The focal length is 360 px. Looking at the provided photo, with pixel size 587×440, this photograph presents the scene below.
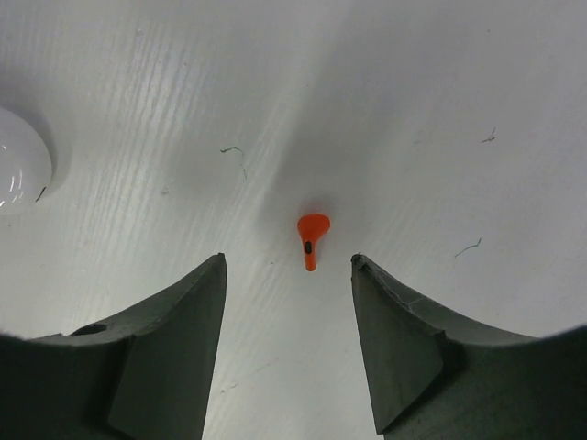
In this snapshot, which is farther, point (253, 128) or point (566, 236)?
point (566, 236)

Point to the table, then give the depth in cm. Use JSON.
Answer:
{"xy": [413, 110], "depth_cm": 16.6}

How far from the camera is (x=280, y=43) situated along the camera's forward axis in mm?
153

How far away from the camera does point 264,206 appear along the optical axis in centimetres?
18.0

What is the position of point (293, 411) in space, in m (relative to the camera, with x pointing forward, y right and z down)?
(0.232, 0.000, 0.124)

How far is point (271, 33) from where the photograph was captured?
15.2 cm

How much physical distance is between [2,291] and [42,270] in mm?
27

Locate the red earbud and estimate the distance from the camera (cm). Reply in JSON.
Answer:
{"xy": [312, 238], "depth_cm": 17.6}

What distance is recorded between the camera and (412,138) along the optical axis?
171 mm

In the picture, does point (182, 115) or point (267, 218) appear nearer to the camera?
point (182, 115)

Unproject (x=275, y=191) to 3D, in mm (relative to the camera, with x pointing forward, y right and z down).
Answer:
(178, -9, -15)

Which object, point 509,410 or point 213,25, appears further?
point 213,25

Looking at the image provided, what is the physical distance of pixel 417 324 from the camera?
78 millimetres

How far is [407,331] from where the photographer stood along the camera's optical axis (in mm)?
79

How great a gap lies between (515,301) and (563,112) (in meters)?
0.106

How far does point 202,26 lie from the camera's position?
0.491 ft

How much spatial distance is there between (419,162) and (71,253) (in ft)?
0.602

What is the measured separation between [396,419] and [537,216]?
15.3 cm

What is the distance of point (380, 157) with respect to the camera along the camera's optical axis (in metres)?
0.173
